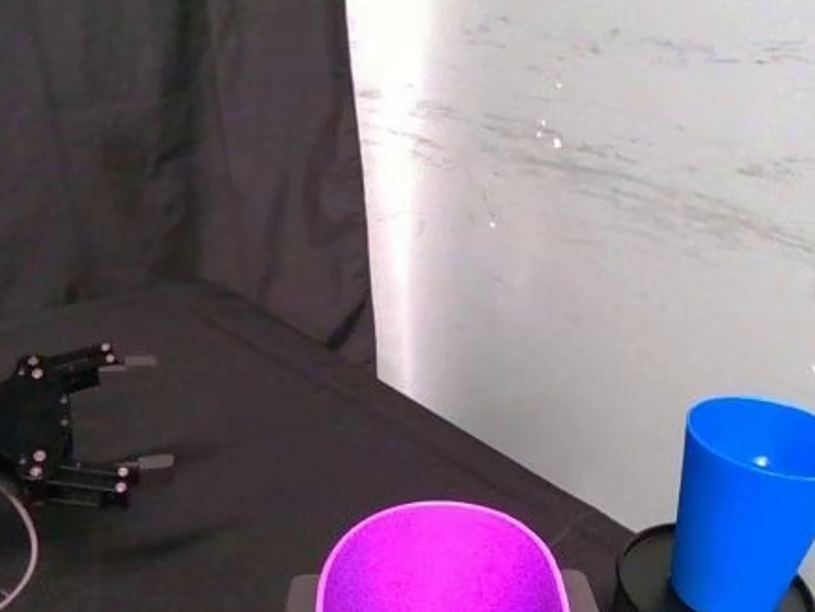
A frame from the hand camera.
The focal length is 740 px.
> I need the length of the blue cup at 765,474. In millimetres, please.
94 millimetres
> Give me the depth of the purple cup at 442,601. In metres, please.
0.170 metres
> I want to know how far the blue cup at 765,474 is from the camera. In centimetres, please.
26.5 centimetres
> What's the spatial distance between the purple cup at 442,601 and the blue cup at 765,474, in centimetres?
15.7 centimetres
